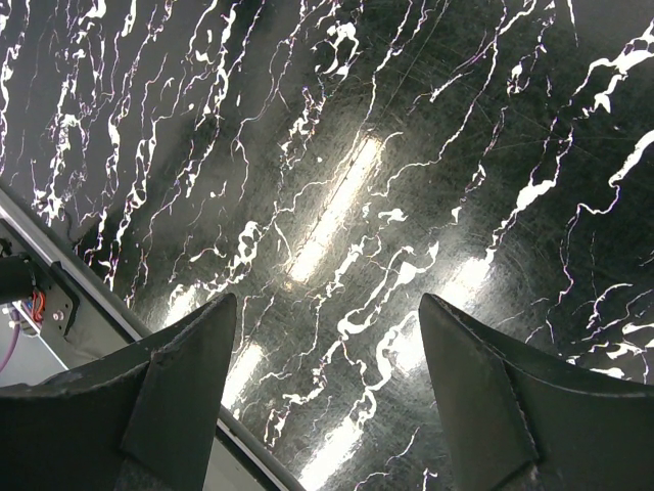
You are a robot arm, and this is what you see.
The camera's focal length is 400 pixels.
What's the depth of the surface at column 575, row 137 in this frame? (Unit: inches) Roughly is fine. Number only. 10
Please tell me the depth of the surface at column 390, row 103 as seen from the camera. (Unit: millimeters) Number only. 313
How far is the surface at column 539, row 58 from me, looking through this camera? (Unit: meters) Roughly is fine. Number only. 0.27
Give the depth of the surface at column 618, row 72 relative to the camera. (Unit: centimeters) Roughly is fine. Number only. 25
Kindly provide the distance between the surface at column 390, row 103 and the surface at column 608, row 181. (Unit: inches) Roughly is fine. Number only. 6
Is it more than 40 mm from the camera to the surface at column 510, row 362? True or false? true
